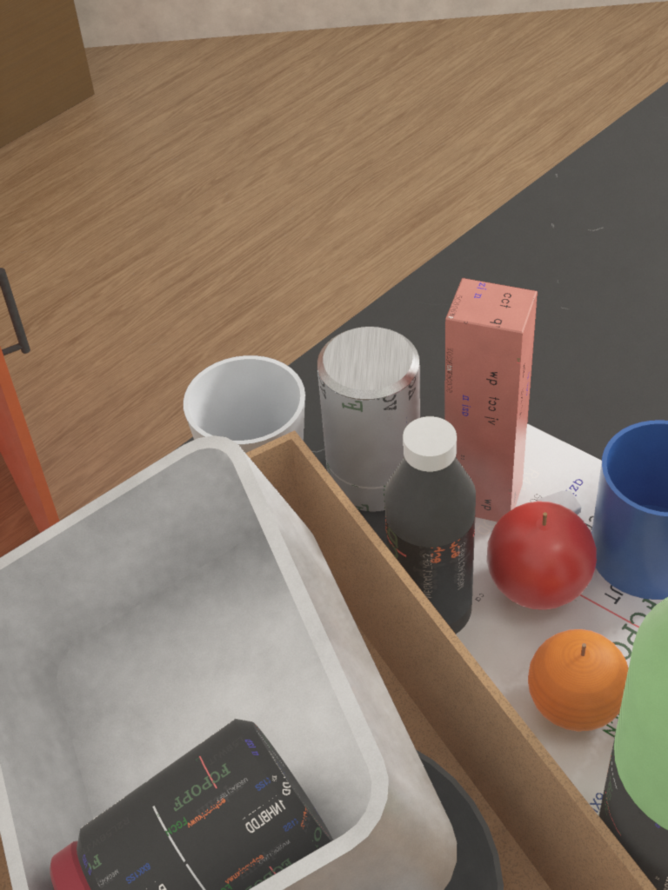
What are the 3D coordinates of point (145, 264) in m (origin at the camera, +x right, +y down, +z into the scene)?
(-0.350, -0.335, 2.475)

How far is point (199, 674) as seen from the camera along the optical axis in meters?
0.741

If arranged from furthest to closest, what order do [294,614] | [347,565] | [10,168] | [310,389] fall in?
1. [10,168]
2. [310,389]
3. [347,565]
4. [294,614]

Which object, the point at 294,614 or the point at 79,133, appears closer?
the point at 294,614

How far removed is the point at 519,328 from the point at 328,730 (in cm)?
26.0

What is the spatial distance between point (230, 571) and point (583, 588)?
0.229m

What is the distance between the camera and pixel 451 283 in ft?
3.553

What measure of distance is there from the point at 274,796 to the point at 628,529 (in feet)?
1.080

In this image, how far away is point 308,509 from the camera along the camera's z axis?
0.852 meters

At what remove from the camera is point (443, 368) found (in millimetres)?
1019

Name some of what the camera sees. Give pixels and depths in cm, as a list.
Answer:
- box (490,388): 82.2 cm

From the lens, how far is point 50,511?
1.757m

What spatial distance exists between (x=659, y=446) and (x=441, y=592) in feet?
0.589

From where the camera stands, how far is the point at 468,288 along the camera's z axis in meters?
0.806

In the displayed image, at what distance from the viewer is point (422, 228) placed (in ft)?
8.200

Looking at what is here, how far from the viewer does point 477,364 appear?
0.810 metres

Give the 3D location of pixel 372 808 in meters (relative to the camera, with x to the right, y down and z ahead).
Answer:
(0.016, 0.153, 0.560)
